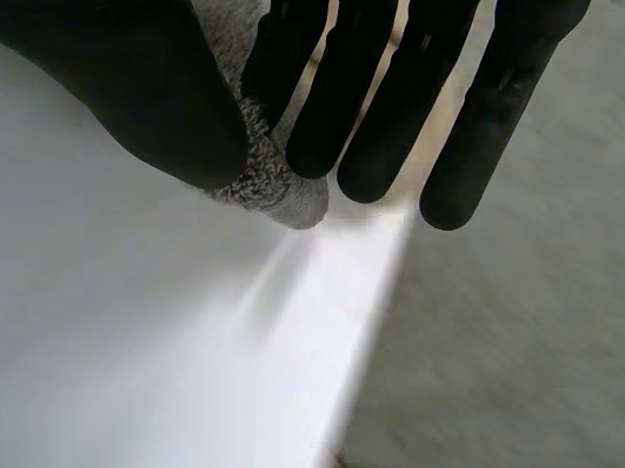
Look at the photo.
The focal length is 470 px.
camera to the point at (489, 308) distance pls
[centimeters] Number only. 81.1
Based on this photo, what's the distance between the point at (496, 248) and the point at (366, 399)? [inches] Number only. 19.8
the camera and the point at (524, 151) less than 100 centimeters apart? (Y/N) Y
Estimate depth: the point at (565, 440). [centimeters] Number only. 91.5
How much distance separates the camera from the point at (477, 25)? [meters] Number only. 0.581
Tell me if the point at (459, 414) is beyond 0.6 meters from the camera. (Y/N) Y
